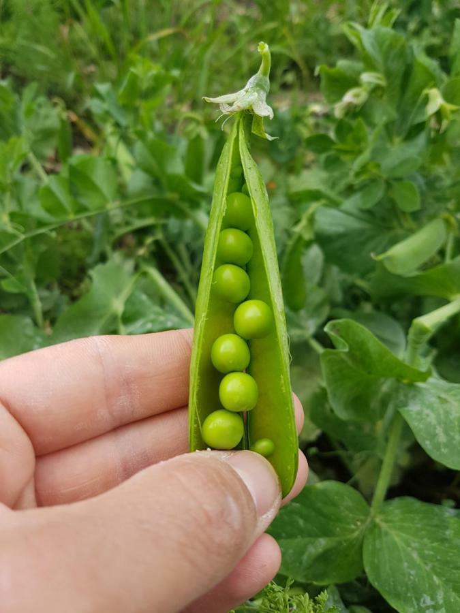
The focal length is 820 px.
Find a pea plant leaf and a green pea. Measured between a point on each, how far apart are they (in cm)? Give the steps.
Pea plant leaf: at (362, 371), depth ≈ 21.4 cm
Green pea: at (238, 391), depth ≈ 18.0 cm
Offset in the image plane ≈ 3.2 cm
Depth offset = 21.4 - 18.0 = 3.4 cm
Total distance = √(offset in the image plane² + depth offset²) = √(3.2² + 3.4²) = 4.7 cm
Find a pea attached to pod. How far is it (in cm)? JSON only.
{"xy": [243, 305], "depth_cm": 18.4}
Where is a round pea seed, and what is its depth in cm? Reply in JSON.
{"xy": [222, 429], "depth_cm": 18.0}
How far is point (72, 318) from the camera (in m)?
0.260
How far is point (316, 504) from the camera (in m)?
0.215
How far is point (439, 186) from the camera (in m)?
0.257
